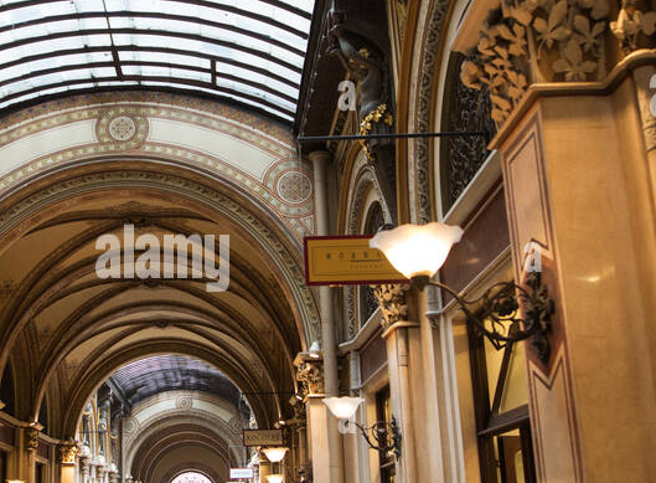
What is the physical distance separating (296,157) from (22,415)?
9544mm

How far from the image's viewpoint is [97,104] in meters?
12.3

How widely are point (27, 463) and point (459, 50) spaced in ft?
52.2

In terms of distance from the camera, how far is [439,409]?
6991 millimetres

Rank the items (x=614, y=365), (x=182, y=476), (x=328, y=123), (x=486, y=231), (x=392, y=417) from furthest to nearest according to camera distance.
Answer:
1. (x=182, y=476)
2. (x=328, y=123)
3. (x=392, y=417)
4. (x=486, y=231)
5. (x=614, y=365)

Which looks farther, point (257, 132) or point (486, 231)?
point (257, 132)

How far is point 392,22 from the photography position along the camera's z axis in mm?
8362

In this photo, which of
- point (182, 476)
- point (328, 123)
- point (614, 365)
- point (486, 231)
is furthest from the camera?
point (182, 476)

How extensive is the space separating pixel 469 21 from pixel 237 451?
35184mm

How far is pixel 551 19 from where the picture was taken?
391 centimetres

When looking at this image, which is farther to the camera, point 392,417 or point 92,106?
point 92,106

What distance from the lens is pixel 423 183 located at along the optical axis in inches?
297

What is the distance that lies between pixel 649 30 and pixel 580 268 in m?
0.99

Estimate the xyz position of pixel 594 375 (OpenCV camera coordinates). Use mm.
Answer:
(984, 522, 3426)

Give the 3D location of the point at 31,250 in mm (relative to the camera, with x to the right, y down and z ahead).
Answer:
(-5482, 139, 14908)

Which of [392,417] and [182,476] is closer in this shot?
[392,417]

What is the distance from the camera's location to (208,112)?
12.4m

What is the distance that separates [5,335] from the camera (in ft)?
48.6

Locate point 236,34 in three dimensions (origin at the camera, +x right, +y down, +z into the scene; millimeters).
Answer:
(-1221, -2623, 10971)

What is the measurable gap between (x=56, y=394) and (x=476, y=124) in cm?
1756

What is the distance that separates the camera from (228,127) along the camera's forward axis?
1237 cm

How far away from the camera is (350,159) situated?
10621 mm

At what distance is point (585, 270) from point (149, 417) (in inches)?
1351
